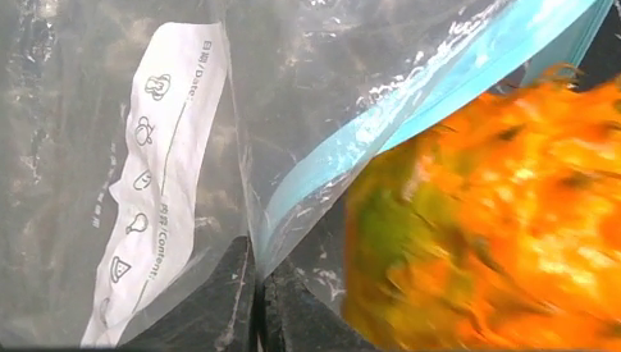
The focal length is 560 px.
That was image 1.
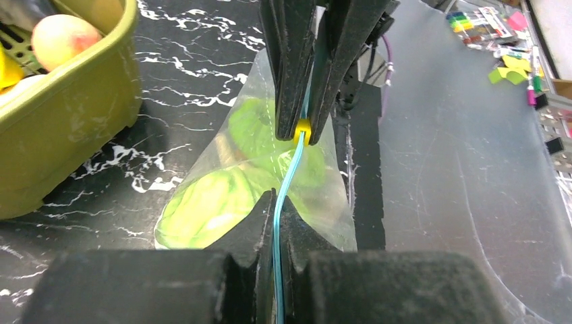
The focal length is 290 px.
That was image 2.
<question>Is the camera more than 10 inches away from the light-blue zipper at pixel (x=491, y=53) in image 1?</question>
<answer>No.</answer>
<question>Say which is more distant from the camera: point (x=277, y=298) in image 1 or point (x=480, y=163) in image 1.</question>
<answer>It would be point (x=480, y=163) in image 1.</answer>
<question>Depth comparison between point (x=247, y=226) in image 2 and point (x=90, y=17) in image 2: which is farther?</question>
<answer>Probably point (x=90, y=17) in image 2.</answer>
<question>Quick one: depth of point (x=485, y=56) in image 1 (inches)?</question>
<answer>5.1 inches from the camera.</answer>
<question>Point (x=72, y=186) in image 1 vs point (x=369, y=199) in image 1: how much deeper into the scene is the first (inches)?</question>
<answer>Approximately 5.5 inches.</answer>
